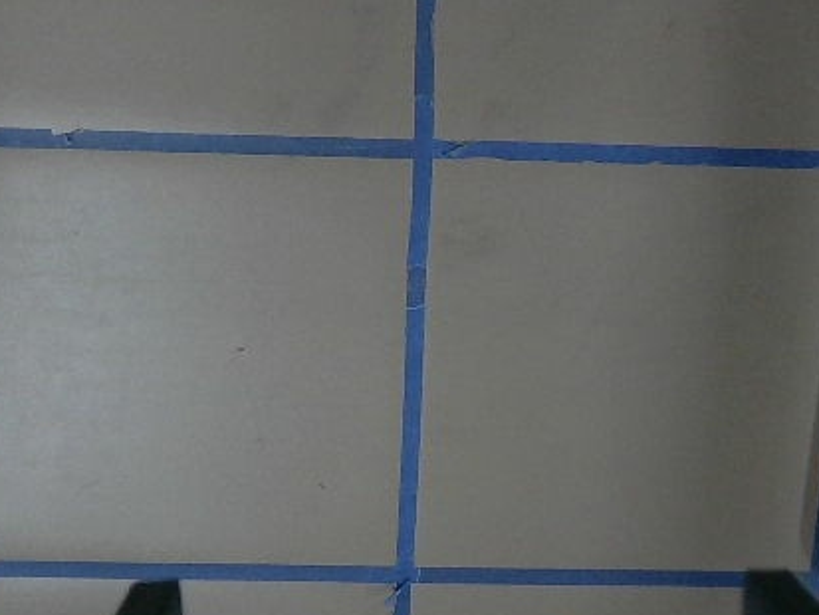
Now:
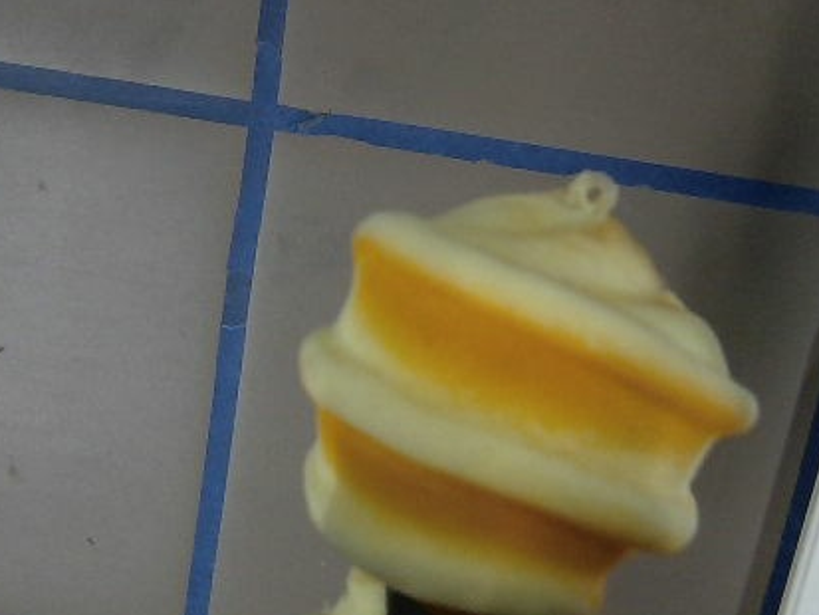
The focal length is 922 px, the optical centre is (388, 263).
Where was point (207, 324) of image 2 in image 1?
[395, 308]
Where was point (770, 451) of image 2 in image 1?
[816, 345]
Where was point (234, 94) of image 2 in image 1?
[401, 135]
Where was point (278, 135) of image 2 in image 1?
[436, 162]
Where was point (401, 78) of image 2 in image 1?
[521, 109]
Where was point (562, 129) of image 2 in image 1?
[640, 131]
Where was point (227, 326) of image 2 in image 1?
[410, 307]
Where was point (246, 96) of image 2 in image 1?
[410, 136]
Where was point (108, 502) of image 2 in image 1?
[332, 454]
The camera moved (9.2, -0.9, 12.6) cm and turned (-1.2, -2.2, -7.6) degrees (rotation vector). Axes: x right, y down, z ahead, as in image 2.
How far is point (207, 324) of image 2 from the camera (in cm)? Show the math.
Match in image 1: (395, 308)
Lens distortion: small
Without the rotation = (395, 308) rotated by (1.2, 2.2, 7.6) degrees = (426, 292)
Disparity in x = 426 - 207 = 219 px
Pixels from centre = 426 - 388 = 38 px
Depth = (focal length * move right - pixels from centre * move ahead) / disparity = (922 * 9.2 - 38 * 12.6) / 219 = (8482.4 - 478.8) / 219 = 8003.6 / 219 = 36.5 cm
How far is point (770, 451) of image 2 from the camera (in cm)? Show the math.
Match in image 1: (816, 345)
Lens distortion: small
Without the rotation = (816, 345) rotated by (1.2, 2.2, 7.6) degrees = (845, 386)
Disparity in x = 845 - 770 = 75 px
Pixels from centre = 845 - 388 = 457 px
Depth = (focal length * move right - pixels from centre * move ahead) / disparity = (922 * 9.2 - 457 * 12.6) / 75 = (8482.4 - 5758.2) / 75 = 2724.2 / 75 = 36.3 cm
